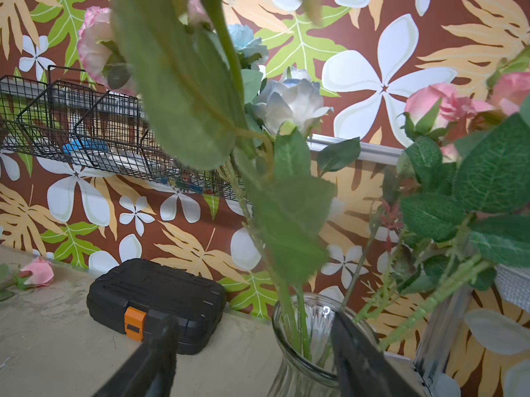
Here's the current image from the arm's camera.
<question>To line the hand up with the pink rose at (437, 93), how far left or right, and how far up or down?</question>
<answer>19.5 cm right, 7.5 cm up</answer>
<question>Needed: the hand-frame displacement taking the fingertips to the vase.</question>
<answer>4.3 cm right, 11.9 cm down, 4.1 cm forward</answer>
<question>Are the gripper fingertips closer than 70 cm to the black case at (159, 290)? Return a boolean.</question>
<answer>true</answer>
<question>Checking: how far is the pink rose at (437, 93) from my camera right now?</question>
<answer>approx. 24.0 cm</answer>
